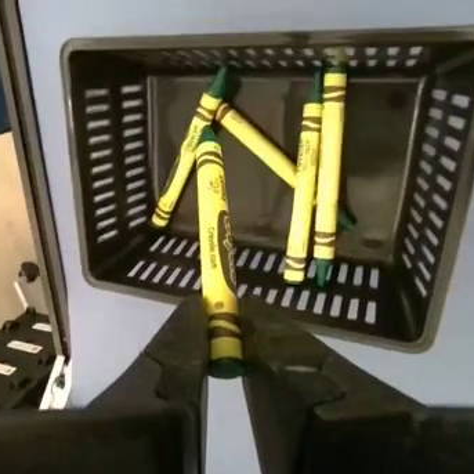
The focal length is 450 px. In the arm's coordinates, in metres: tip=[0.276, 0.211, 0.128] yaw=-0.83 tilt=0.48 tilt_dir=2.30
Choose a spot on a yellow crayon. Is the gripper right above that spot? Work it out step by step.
Yellow crayon: at (216, 249)
Spot straight below the gripper: (312, 217)
Gap right in the picture: about -0.006 m
Gap up in the picture: about 0.015 m (measured in the arm's xy plane; from this camera angle, the point appears below the landing spot)
Picture right, in the arm's axes = (cos(yaw), sin(yaw)) = (cos(-0.83), sin(-0.83)) = (0.675, -0.738)
Picture up, in the arm's axes = (-sin(yaw), cos(yaw)) = (0.738, 0.675)
Move = gap right * picture right + gap up * picture up = -0.006 * (0.675, -0.738) + 0.015 * (0.738, 0.675) = (0.007, 0.015) m
New position = tip + move = (0.276, 0.211) + (0.007, 0.015) = (0.283, 0.226) m
Length of the move = sqrt(0.007^2 + 0.015^2) = 0.017 m
Lined up (within 0.02 m)? 0.017 < 0.02, so yes
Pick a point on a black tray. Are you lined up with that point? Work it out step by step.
Black tray: at (458, 166)
Spot straight below the gripper: (312, 217)
Gap right in the picture: about 0.048 m
Gap up in the picture: about 0.030 m
Picture right, in the arm's axes = (cos(yaw), sin(yaw)) = (cos(-0.83), sin(-0.83)) = (0.675, -0.738)
Picture up, in the arm's axes = (-sin(yaw), cos(yaw)) = (0.738, 0.675)
Move = gap right * picture right + gap up * picture up = 0.048 * (0.675, -0.738) + 0.030 * (0.738, 0.675) = (0.055, -0.015) m
New position = tip + move = (0.276, 0.211) + (0.055, -0.015) = (0.331, 0.196) m
Length of the move = sqrt(0.055^2 + (-0.015)^2) = 0.057 m
Lined up (within 0.02 m)? 0.057 >= 0.02, so no
